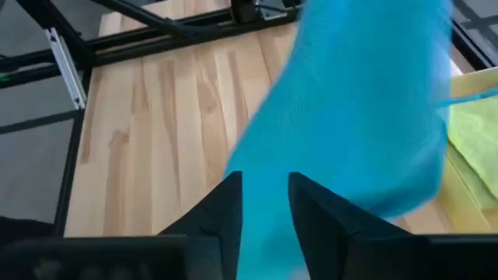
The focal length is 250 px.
Measured against the claw, the lime towel located at x=475, y=133 lies right.
